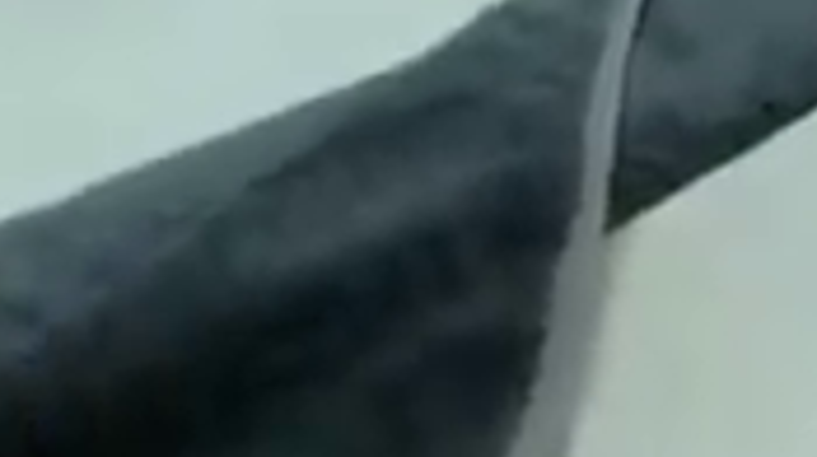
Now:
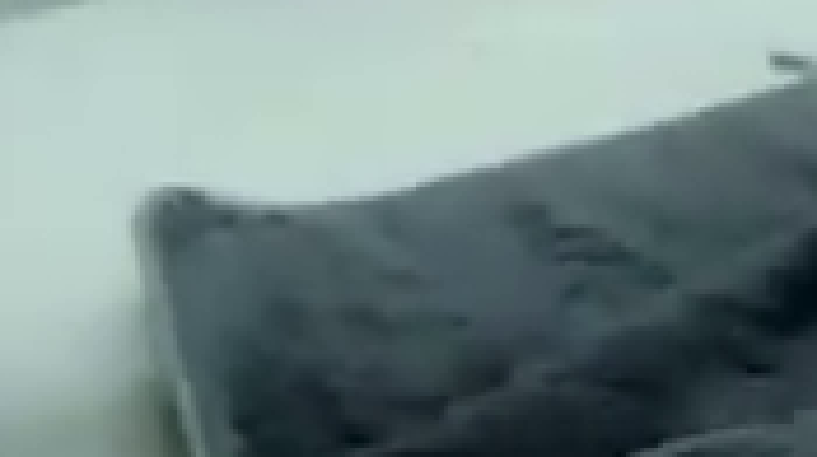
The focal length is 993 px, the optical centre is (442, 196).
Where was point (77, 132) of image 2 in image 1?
out of view
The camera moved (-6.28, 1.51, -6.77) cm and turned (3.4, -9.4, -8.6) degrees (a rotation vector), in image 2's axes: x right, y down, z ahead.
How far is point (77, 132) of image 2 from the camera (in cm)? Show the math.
Match in image 1: out of view, so can't triangulate
Estimated depth ≈ 59.3 cm
